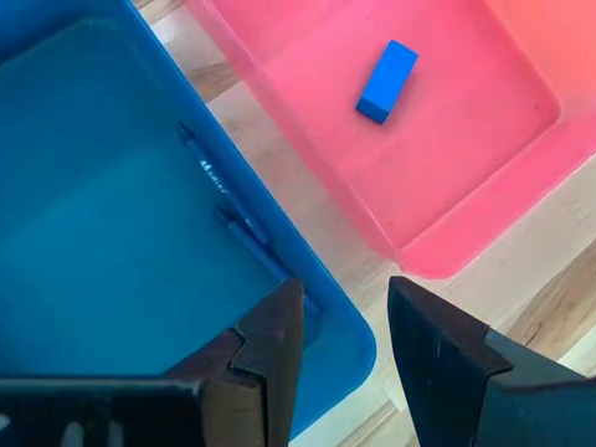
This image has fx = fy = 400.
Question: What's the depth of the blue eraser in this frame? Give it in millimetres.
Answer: 247

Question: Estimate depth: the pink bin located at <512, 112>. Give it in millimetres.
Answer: 269

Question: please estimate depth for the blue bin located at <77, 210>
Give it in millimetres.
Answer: 227

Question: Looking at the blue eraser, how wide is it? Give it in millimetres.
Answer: 21

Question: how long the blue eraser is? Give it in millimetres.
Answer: 50

